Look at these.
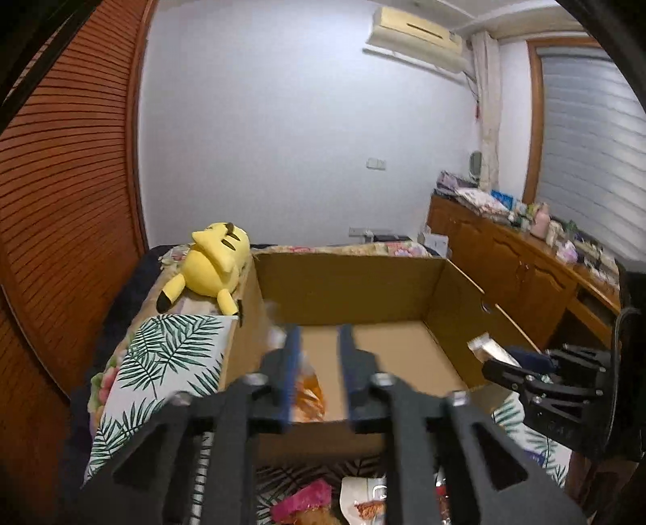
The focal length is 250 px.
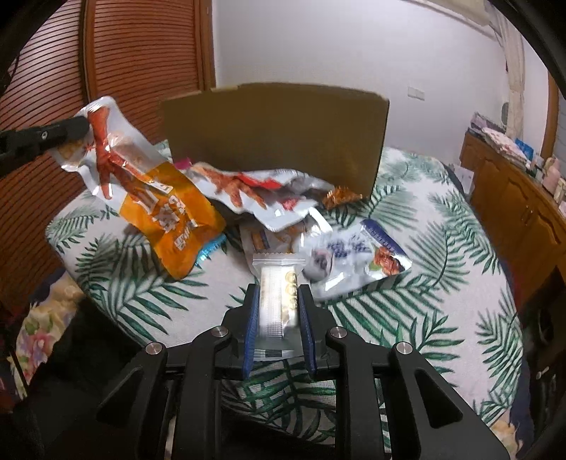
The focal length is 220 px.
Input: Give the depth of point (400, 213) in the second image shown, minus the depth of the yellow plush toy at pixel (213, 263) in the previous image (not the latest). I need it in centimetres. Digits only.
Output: -57.3
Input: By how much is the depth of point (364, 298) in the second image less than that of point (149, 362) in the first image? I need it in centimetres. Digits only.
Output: 12.6
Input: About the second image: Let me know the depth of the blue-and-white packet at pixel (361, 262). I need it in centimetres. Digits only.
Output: 15.8
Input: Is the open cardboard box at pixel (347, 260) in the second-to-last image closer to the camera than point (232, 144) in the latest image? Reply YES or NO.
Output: NO
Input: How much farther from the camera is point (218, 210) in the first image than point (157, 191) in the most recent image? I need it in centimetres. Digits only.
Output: 170.4
